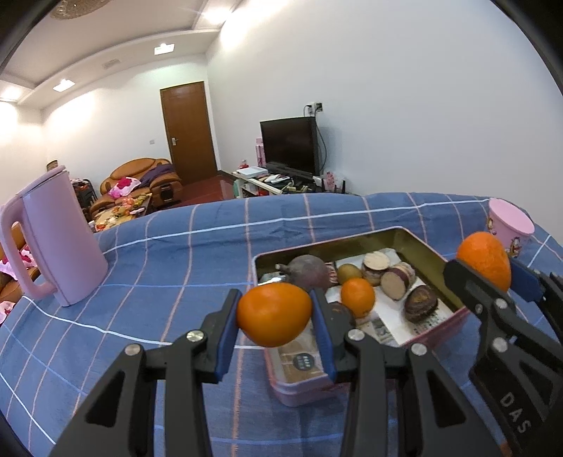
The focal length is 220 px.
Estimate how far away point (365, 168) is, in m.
1.269
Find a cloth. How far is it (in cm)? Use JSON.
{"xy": [161, 168], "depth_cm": 302.5}
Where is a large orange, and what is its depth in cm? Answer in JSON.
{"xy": [272, 313], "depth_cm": 9.5}
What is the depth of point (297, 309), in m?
0.099
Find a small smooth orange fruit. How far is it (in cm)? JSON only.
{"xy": [356, 294], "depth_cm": 19.0}
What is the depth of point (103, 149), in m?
2.780
